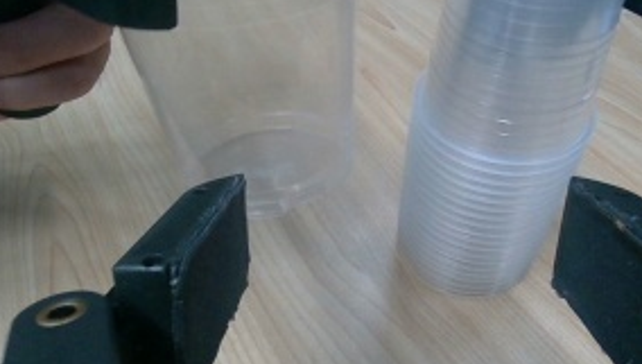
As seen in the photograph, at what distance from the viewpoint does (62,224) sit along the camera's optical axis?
277 mm

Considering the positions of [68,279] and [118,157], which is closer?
[68,279]

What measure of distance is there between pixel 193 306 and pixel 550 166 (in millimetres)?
141

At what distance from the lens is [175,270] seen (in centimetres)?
7.0

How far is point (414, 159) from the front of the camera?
20.4 centimetres

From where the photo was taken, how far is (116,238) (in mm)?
269

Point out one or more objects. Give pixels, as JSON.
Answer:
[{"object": "single cup", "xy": [261, 87]}]

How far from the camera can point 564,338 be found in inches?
8.53

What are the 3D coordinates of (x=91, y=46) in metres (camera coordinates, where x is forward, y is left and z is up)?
(0.180, 0.081, 0.048)

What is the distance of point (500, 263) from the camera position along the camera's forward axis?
0.212 metres

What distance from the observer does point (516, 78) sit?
0.497 feet

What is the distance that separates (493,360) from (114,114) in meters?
0.281

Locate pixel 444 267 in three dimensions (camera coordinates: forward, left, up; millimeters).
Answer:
(223, -57, -40)

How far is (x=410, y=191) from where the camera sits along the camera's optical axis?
217mm

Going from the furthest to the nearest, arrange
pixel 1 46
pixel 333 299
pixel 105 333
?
1. pixel 333 299
2. pixel 1 46
3. pixel 105 333

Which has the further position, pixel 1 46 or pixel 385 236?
pixel 385 236

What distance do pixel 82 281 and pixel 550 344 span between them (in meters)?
0.227

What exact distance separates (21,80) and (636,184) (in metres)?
0.311
